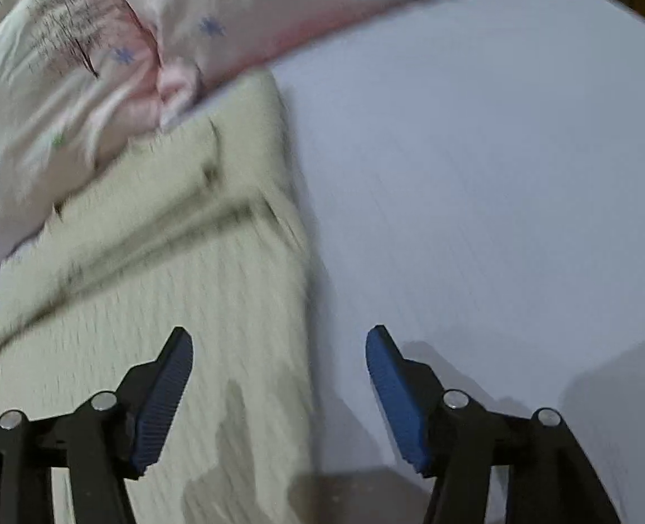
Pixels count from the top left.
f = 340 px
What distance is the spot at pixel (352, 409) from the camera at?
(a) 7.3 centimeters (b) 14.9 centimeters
b
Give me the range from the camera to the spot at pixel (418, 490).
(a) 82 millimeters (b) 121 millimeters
b
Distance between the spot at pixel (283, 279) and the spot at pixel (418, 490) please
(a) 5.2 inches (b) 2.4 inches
a
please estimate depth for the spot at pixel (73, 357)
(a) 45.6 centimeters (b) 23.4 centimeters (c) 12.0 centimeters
b
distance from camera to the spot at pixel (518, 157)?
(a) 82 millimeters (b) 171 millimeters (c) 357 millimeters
b
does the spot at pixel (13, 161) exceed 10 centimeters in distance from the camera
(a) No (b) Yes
b
